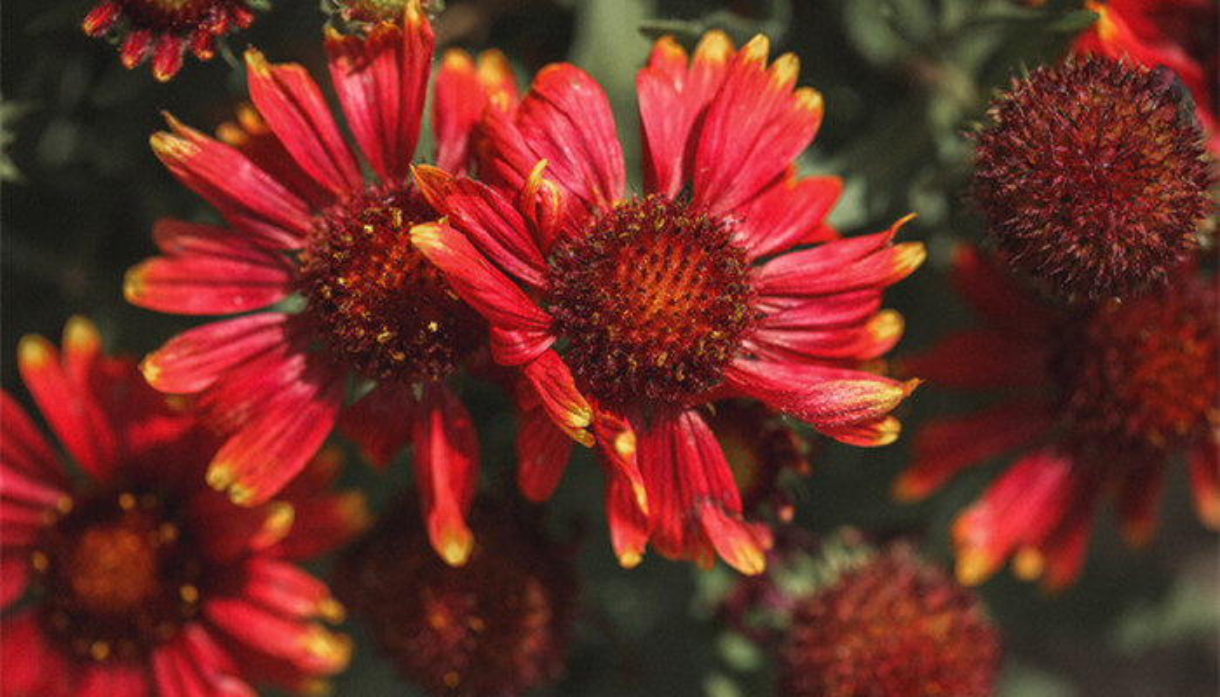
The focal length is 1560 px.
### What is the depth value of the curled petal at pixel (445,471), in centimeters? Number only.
19.6

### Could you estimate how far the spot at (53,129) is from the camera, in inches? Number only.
9.2

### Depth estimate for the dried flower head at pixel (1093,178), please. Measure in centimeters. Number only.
18.6

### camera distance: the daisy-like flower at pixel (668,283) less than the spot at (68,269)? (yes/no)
Yes

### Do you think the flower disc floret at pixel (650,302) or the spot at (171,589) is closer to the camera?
flower disc floret at pixel (650,302)

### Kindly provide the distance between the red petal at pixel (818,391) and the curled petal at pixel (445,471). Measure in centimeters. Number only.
4.8

